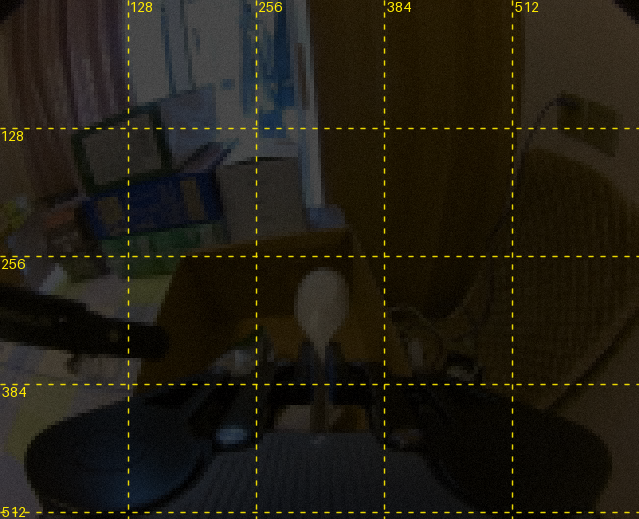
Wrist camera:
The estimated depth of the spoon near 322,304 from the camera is 15.7 centimeters.
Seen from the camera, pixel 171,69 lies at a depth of 117.2 centimeters.
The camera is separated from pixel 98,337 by 9.1 centimeters.
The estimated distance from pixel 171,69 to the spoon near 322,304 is 170.0 centimeters.
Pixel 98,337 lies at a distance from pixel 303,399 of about 8.1 centimeters.
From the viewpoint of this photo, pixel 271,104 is 182.5 centimeters away.
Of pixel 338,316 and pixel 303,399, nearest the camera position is pixel 303,399.
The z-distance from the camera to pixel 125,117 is 33.7 centimeters.
